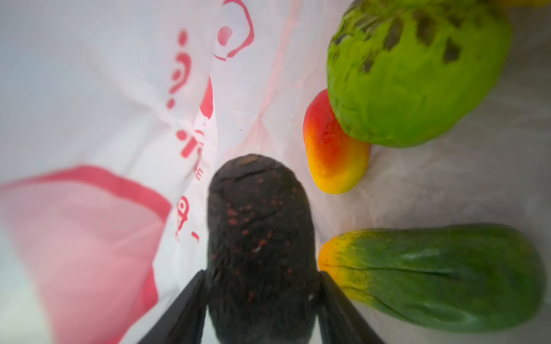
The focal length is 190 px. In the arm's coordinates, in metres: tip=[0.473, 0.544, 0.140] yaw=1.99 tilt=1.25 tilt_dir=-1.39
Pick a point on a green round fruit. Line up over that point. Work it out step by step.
Green round fruit: at (414, 71)
Going straight down, the gripper lands at: (378, 247)
Gap right in the image ≈ 0.025 m
Gap up in the image ≈ 0.087 m
Image right, in the arm's axes = (cos(yaw), sin(yaw)) = (cos(1.99), sin(1.99)) = (-0.407, 0.913)
Image up, in the arm's axes = (-sin(yaw), cos(yaw)) = (-0.913, -0.407)
Move = gap right * image right + gap up * image up = 0.025 * (-0.407, 0.913) + 0.087 * (-0.913, -0.407) = (-0.090, -0.013) m
Target = tip + move = (0.473, 0.544) + (-0.090, -0.013) = (0.383, 0.531) m
Distance to move = sqrt((-0.090)^2 + (-0.013)^2) = 0.091 m
Lined up before the move (within 0.02 m)? 0.091 >= 0.02, so no
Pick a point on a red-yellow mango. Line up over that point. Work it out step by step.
Red-yellow mango: at (331, 149)
Going straight down, the gripper lands at: (378, 247)
Gap right in the image ≈ -0.039 m
Gap up in the image ≈ 0.053 m
Image right, in the arm's axes = (cos(yaw), sin(yaw)) = (cos(1.99), sin(1.99)) = (-0.407, 0.913)
Image up, in the arm's axes = (-sin(yaw), cos(yaw)) = (-0.913, -0.407)
Move = gap right * image right + gap up * image up = -0.039 * (-0.407, 0.913) + 0.053 * (-0.913, -0.407) = (-0.033, -0.057) m
Target = tip + move = (0.473, 0.544) + (-0.033, -0.057) = (0.440, 0.487) m
Distance to move = sqrt((-0.033)^2 + (-0.057)^2) = 0.066 m
Lined up before the move (within 0.02 m)? 0.066 >= 0.02, so no
